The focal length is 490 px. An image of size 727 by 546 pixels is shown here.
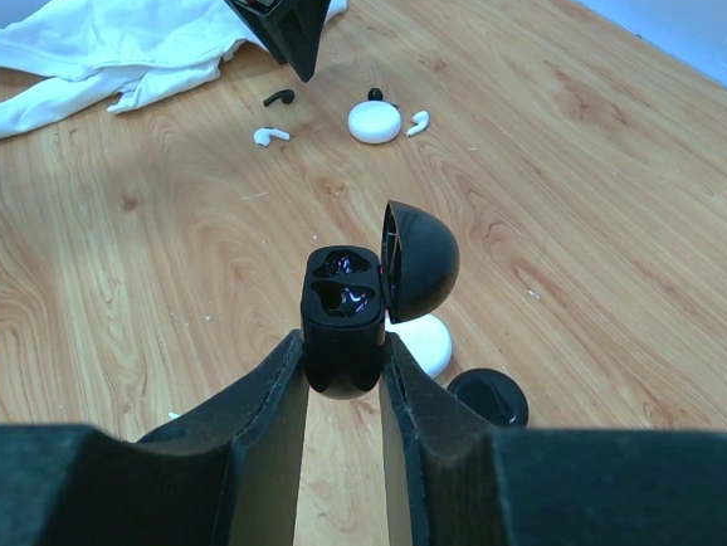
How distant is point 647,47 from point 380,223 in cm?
42.1

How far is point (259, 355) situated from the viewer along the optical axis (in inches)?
12.66

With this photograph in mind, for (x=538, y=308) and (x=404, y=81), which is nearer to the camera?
(x=538, y=308)

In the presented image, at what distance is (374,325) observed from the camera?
11.3 centimetres

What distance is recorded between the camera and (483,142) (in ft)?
1.494

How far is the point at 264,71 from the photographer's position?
1.753ft

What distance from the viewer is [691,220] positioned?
0.393m

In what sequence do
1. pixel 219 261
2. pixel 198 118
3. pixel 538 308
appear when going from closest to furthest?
pixel 538 308 < pixel 219 261 < pixel 198 118

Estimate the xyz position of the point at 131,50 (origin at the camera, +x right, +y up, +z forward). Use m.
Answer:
(-0.232, 0.222, 0.489)

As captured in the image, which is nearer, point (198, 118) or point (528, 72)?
point (198, 118)

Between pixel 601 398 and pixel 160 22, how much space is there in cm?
55.0

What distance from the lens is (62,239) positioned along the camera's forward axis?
38.5cm

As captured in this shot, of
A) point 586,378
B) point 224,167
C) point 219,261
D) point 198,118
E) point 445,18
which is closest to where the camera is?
point 586,378

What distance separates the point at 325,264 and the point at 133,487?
9.1 centimetres

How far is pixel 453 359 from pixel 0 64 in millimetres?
540

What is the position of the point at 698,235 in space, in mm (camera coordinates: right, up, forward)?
(266, 29, 383)

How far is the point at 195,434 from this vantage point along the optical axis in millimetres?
73

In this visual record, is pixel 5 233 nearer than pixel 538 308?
No

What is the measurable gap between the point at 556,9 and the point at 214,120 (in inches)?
17.95

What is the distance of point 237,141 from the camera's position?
0.459m

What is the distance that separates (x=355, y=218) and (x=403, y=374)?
297 mm

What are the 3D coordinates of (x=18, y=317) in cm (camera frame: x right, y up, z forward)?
(-24.2, -3.1, 34.0)

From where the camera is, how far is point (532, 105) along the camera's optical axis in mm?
492
